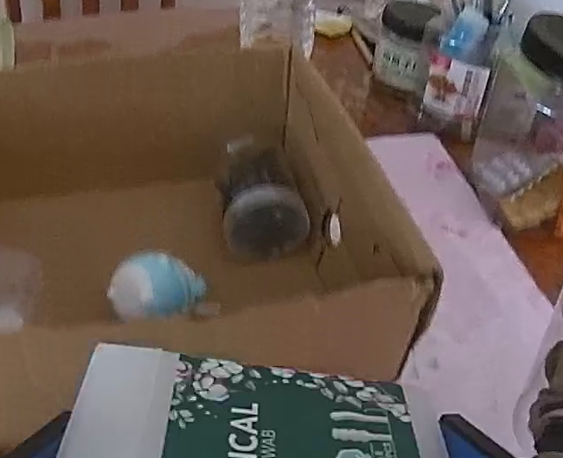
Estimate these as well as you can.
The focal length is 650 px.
> Okay, point 275,103 versus point 512,388: which one's closer to the camera?
That would be point 512,388.
> What's the spatial distance between point 7,132 and point 281,289?
They're about 210 millimetres apart.
> From where this photo was taken, how far away is point 364,432?
It's 134 millimetres away.
> Looking at this photo, what's the depth of point 419,425?
139 millimetres or so.
> I want to know how far point 7,132 is from the camera.
Estimated at 406 millimetres.
